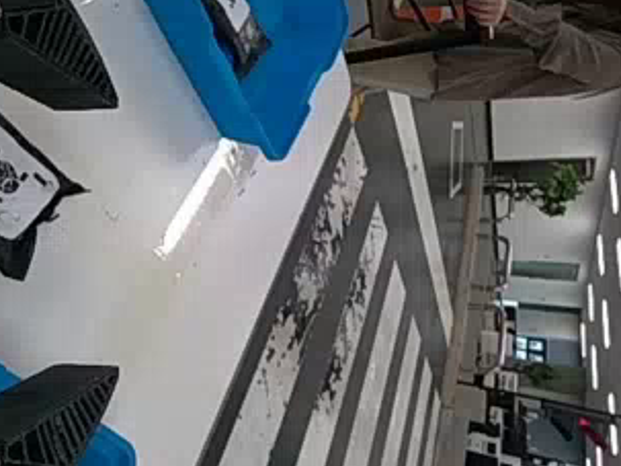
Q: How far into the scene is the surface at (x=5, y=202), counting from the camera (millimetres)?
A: roughly 258 millimetres
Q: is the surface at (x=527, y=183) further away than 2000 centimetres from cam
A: no
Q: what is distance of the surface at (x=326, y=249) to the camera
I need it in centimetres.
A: roughly 265.9 centimetres
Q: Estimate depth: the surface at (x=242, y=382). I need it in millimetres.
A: roughly 1900 millimetres
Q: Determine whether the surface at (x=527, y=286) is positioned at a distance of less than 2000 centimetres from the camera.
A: yes
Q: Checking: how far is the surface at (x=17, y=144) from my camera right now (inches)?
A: roughly 10.7 inches
